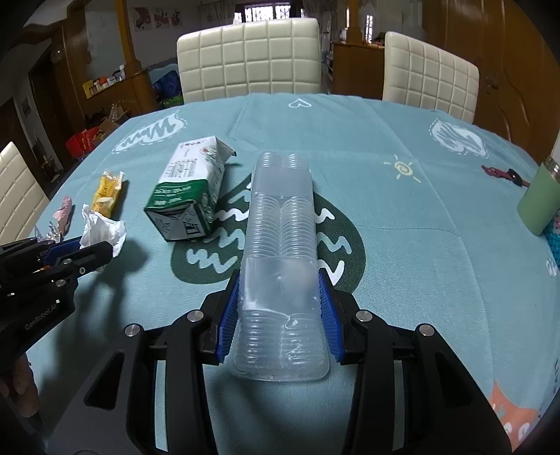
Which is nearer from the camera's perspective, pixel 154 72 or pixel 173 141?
pixel 173 141

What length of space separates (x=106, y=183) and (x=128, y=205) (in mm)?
51

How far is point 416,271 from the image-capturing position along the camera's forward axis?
13.4 cm

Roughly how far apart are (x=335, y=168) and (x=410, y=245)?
0.362ft

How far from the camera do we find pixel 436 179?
0.665ft

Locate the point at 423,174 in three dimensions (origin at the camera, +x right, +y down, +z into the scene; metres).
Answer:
(0.169, -0.059, 0.208)

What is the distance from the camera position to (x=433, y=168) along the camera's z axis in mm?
217

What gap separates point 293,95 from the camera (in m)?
0.389

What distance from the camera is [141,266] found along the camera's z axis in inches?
5.78

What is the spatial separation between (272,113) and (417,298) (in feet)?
1.071

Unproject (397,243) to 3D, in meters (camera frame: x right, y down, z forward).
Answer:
(0.092, 0.015, 0.151)

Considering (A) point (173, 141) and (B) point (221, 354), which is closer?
(B) point (221, 354)

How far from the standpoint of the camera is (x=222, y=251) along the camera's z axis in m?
0.155

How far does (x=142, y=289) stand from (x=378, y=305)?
0.548 feet

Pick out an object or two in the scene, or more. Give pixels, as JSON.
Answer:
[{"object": "clear ribbed plastic tray", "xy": [280, 227]}, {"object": "green insulated bottle", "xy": [539, 202]}]

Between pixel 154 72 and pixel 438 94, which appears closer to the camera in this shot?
pixel 438 94

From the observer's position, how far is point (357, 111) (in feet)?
1.076

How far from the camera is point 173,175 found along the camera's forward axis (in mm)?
155
